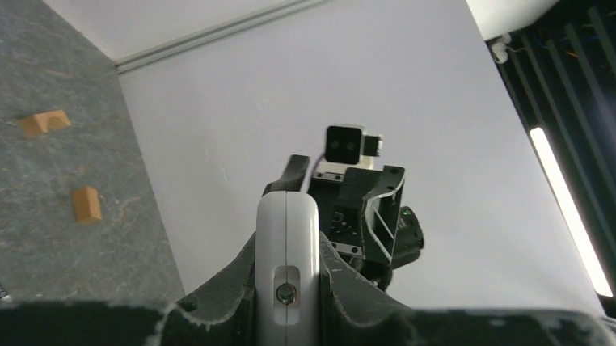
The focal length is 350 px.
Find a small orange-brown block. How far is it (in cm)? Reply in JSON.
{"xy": [85, 196], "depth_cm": 51.3}
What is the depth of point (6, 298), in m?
0.349
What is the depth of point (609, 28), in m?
1.688
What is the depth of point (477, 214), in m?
0.865
